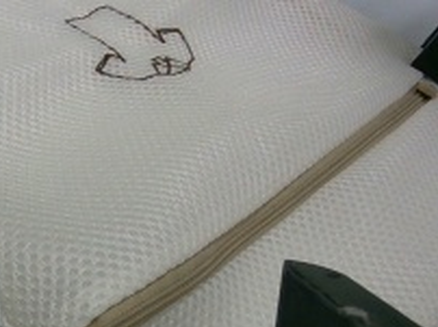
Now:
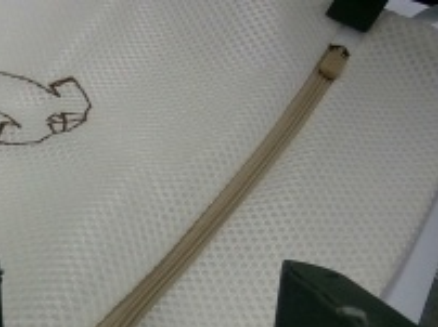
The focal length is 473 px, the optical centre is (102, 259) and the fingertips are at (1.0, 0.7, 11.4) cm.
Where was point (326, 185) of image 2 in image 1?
[415, 182]
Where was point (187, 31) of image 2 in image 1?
[290, 16]
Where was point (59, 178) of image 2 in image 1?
[160, 117]
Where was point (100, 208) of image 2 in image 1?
[200, 152]
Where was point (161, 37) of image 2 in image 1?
[265, 14]
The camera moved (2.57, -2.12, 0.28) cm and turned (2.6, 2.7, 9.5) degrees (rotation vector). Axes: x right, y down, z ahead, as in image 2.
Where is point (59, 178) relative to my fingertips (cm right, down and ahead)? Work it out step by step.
Same point in image 1: (160, 117)
Lens distortion: small
Corrected for the turn = (160, 117) rotated by (-2.6, -2.7, -9.5) degrees = (115, 135)
Disparity in x = 115 - 59 = 56 px
Pixels from centre = 115 - 102 = 13 px
Depth = (focal length * move right - pixels from centre * move ahead) / disparity = (473 * 2.57 - 13 * 0.28) / 56 = (1215.61 - 3.64) / 56 = 1211.97 / 56 = 21.6 cm
Right of the camera = (x - centre x) * depth / focal length = (59 - 102) * 21.6 / 473 = -2.0 cm
Down from the camera = (y - centre y) * depth / focal length = (178 - 259) * 21.6 / 473 = -3.7 cm
Offset = (right, down, depth) - fingertips = (-2.0, -3.7, 21.6) - (1.0, 0.7, 11.4) = (-3.0, -4.4, 10.2) cm
Between the fingers? no
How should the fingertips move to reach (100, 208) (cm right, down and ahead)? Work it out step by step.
Same point in image 1: (200, 152)
Lens distortion: small
Corrected for the turn = (200, 152) rotated by (-2.6, -2.7, -9.5) degrees = (159, 162)
Disparity in x = 159 - 100 = 59 px
Pixels from centre = 159 - 102 = 57 px
Depth = (focal length * move right - pixels from centre * move ahead) / disparity = (473 * 2.57 - 57 * 0.28) / 59 = (1215.61 - 15.96) / 59 = 1199.65 / 59 = 20.3 cm
Right of the camera = (x - centre x) * depth / focal length = (100 - 102) * 20.3 / 473 = -0.1 cm
Down from the camera = (y - centre y) * depth / focal length = (208 - 259) * 20.3 / 473 = -2.2 cm
Offset = (right, down, depth) - fingertips = (-0.1, -2.2, 20.3) - (1.0, 0.7, 11.4) = (-1.1, -2.9, 8.9) cm
Between the fingers? no
